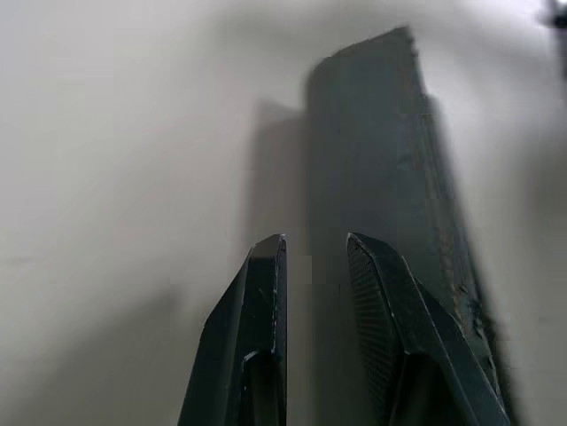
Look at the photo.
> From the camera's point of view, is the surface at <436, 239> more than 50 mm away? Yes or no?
Yes
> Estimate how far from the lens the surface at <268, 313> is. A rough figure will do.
7 cm
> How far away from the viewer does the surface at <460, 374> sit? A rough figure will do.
6 cm
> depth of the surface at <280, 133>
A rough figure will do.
17 cm
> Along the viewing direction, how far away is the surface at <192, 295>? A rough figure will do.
12 cm
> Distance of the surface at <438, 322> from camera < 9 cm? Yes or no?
Yes
